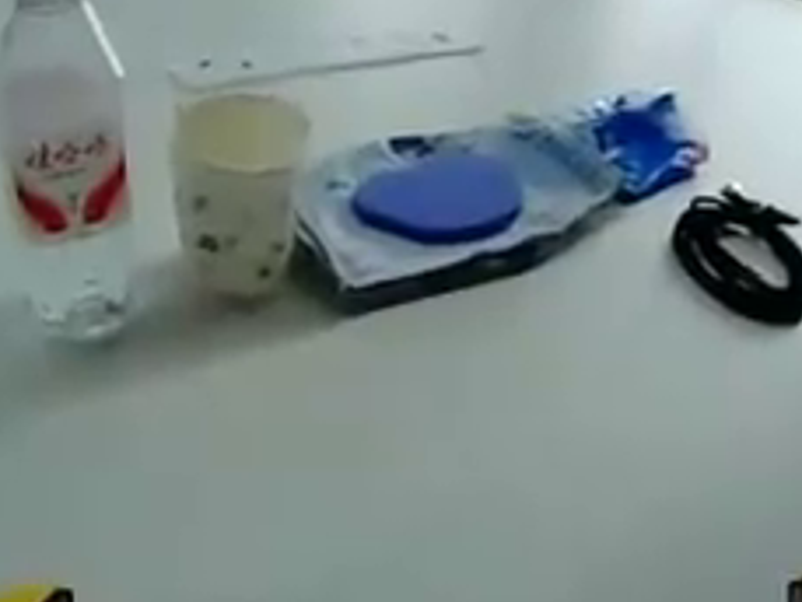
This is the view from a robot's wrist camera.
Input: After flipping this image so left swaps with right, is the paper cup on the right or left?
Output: right
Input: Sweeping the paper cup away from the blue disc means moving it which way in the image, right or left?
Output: left
